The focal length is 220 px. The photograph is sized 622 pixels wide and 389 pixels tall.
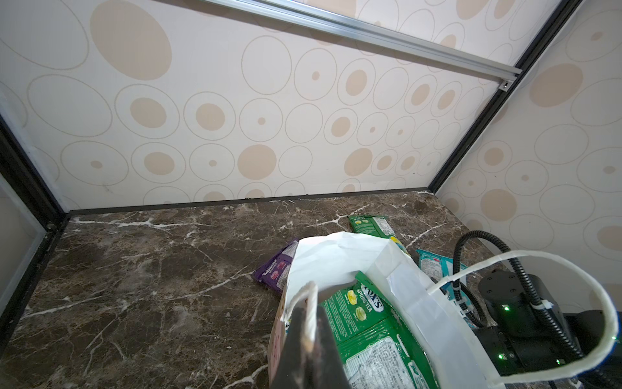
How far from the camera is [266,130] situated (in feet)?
1.772

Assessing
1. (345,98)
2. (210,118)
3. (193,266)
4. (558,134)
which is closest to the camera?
(193,266)

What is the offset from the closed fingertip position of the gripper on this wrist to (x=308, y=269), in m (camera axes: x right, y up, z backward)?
(0.001, -0.028, -0.150)

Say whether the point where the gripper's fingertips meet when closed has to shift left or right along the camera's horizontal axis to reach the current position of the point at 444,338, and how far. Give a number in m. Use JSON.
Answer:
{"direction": "right", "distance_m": 0.132}

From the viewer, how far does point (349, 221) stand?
65.1 centimetres

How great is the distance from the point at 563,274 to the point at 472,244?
21.3 cm

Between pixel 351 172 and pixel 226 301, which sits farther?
pixel 351 172

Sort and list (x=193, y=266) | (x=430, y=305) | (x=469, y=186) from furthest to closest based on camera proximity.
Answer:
(x=469, y=186), (x=193, y=266), (x=430, y=305)

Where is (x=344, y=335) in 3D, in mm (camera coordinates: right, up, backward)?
(41, -151, -249)

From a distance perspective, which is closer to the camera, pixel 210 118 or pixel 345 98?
pixel 210 118

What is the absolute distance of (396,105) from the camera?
626mm

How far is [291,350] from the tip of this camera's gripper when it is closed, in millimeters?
24

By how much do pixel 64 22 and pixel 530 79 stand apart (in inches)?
43.09

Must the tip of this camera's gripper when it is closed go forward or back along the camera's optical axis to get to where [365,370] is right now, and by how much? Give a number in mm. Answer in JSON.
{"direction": "forward", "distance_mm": 136}

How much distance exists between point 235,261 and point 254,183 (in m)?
0.224

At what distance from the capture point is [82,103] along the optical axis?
383 mm

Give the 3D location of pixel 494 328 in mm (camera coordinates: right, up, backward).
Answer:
(289, -195, -337)

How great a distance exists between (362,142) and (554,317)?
51.9cm

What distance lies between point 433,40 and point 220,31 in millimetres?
490

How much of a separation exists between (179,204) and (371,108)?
1.865 ft

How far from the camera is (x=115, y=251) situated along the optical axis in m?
0.430

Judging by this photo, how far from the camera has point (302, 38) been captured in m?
0.436

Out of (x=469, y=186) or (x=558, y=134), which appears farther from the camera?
(x=469, y=186)

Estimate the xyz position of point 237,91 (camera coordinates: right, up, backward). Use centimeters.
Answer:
(-14.9, 20.3, -45.9)

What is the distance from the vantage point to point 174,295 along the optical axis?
0.400 metres

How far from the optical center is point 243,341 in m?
0.375

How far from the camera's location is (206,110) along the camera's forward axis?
1.516 ft
